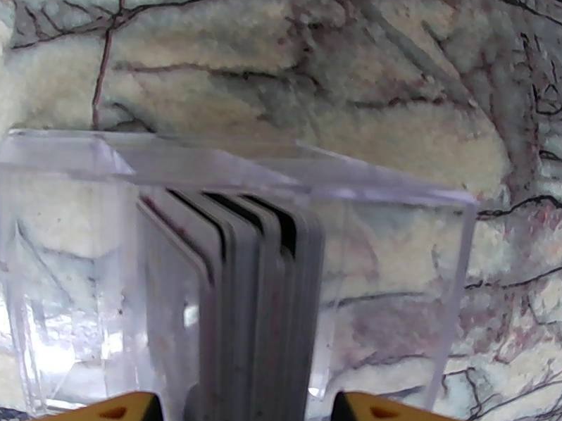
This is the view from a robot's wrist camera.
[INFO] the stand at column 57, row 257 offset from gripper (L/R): 6.6 cm to the left.
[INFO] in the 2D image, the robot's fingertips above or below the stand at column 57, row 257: Below.
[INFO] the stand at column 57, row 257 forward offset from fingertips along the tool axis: 5.1 cm.
